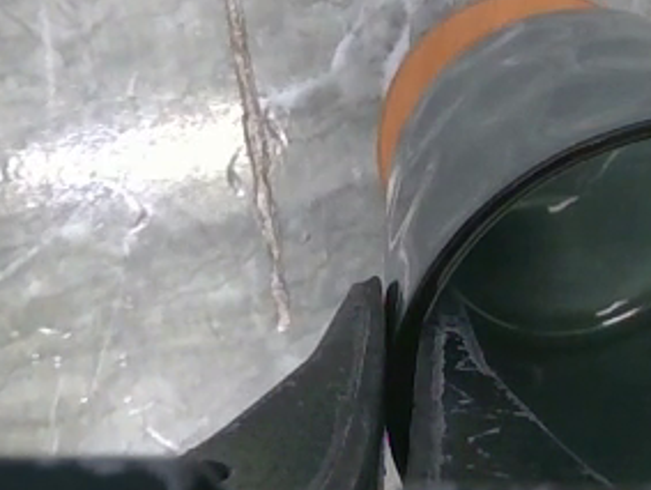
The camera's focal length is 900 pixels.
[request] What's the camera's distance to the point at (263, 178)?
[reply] 26.3 centimeters.
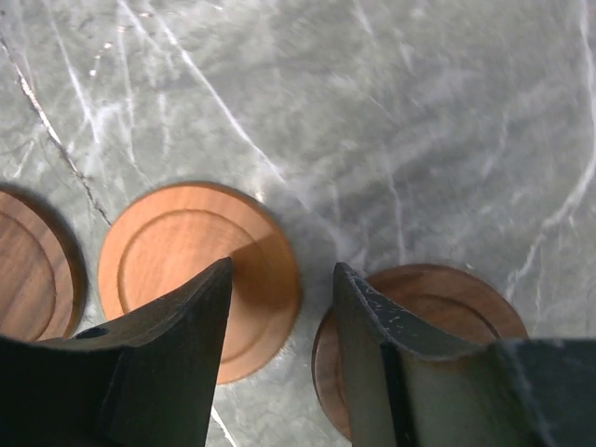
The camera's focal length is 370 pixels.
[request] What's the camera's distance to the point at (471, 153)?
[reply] 14.2 centimeters.
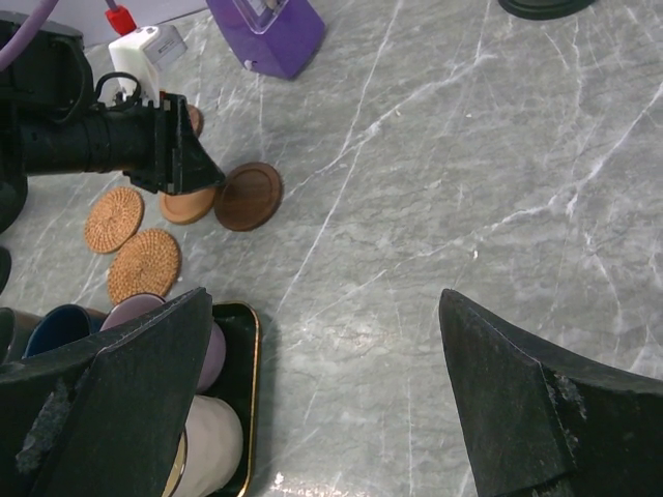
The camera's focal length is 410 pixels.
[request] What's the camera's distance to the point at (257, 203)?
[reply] 46.8 centimeters.
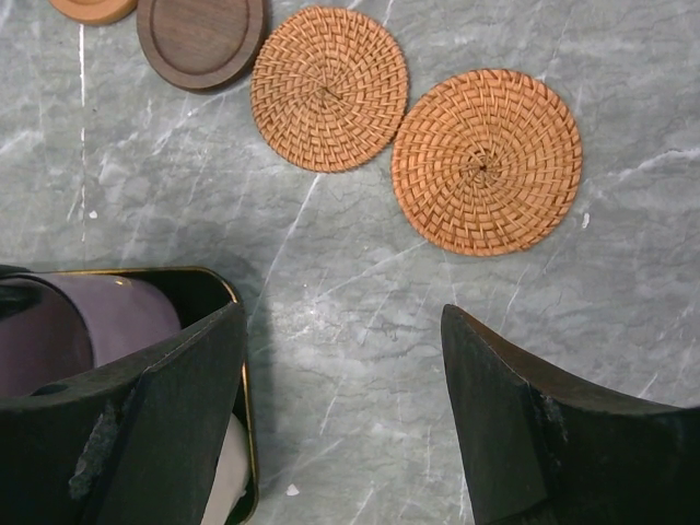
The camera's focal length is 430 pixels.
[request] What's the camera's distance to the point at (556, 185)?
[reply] 24.2 centimeters.
